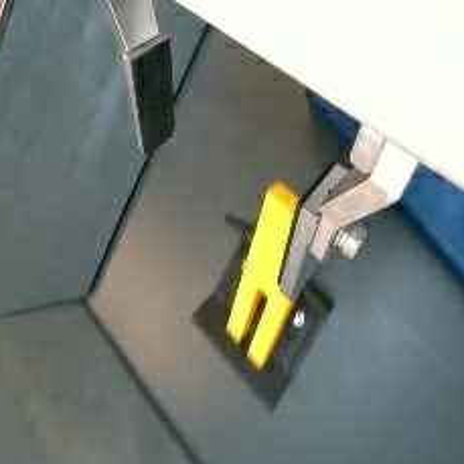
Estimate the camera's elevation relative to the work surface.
37.1 cm
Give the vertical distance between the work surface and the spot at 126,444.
4.2 cm
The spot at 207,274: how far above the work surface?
0.0 cm
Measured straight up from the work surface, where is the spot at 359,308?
0.0 cm
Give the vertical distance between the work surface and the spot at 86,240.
2.9 cm
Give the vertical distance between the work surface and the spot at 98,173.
4.2 cm
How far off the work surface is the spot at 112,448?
5.3 cm
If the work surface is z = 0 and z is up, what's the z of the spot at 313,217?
25.6 cm
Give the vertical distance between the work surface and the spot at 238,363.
3.4 cm
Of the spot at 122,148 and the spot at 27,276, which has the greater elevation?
The spot at 27,276
